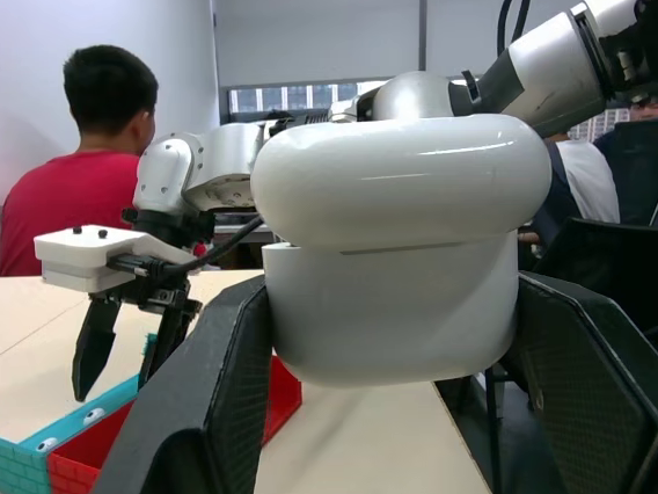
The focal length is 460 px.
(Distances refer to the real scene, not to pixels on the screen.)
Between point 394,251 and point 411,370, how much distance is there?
23 mm

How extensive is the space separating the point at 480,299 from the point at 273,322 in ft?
0.13

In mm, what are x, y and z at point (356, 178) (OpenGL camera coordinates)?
(4, 11, -73)

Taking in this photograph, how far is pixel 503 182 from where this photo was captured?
2.88 inches

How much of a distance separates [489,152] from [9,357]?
0.47 meters

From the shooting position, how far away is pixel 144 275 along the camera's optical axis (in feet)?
0.87

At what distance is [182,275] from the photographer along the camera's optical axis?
0.940 ft

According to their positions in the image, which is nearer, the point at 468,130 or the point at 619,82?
the point at 468,130

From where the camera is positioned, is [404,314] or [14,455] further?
[14,455]

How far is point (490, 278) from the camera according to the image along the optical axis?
85 mm

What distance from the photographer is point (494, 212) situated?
75 millimetres

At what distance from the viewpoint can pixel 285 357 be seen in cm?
9.3

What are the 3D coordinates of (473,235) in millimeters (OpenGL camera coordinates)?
(25, 2, -79)

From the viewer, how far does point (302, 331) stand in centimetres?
8.8

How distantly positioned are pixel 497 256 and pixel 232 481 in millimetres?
59

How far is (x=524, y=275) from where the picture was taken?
0.303ft

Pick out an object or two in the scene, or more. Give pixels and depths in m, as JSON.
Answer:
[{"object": "red shirt", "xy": [83, 171], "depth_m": 0.922}, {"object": "case", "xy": [400, 245], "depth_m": 0.081}]

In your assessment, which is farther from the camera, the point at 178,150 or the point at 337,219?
the point at 178,150
